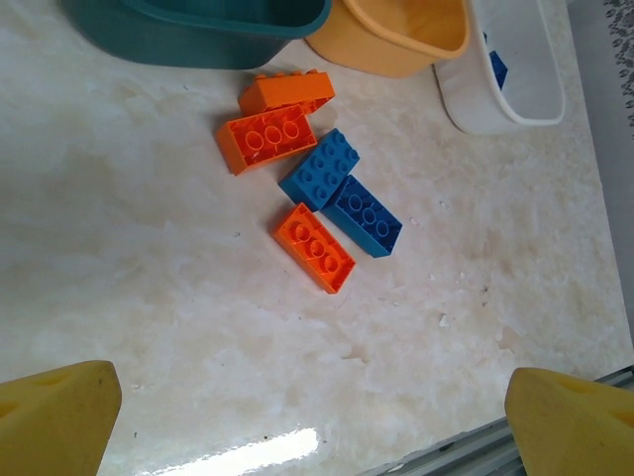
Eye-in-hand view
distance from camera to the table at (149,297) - 22 centimeters
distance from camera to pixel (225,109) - 27 centimeters
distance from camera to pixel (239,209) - 26 centimeters
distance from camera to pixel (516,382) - 9 centimeters
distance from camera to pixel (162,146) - 24 centimeters
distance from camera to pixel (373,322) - 32 centimeters
